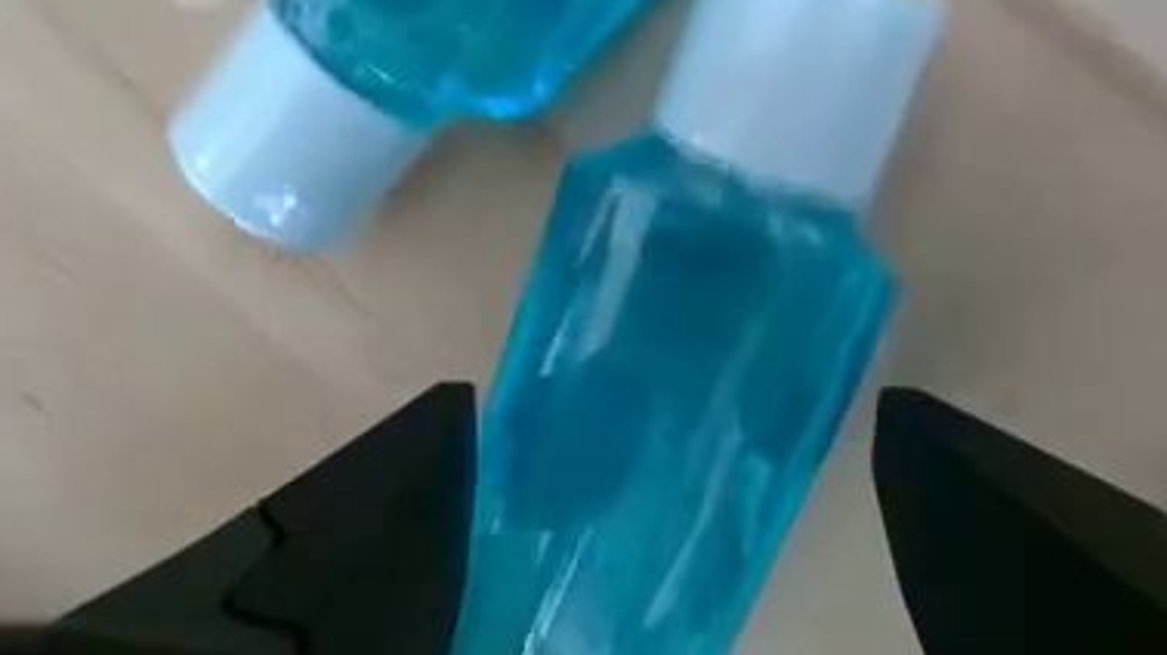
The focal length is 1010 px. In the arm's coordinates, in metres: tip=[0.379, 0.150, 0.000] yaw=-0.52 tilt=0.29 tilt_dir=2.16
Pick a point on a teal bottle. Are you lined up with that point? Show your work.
Teal bottle: at (659, 421)
Going straight down, the gripper lands at: (678, 424)
Gap right in the image ≈ -0.002 m
Gap up in the image ≈ 0.003 m
Image right, in the arm's axes = (cos(yaw), sin(yaw)) = (cos(-0.52), sin(-0.52)) = (0.868, -0.497)
Image up, in the arm's axes = (-sin(yaw), cos(yaw)) = (0.497, 0.868)
Move = gap right · image right + gap up · image up = -0.002 · (0.868, -0.497) + 0.003 · (0.497, 0.868) = (0.000, 0.004) m
Goal = tip + move = (0.379, 0.150) + (0.000, 0.004) = (0.379, 0.154) m
Distance to move = √(0.000² + 0.004²) = 0.004 m
Lined up (within 0.02 m)? 0.004 < 0.02, so yes
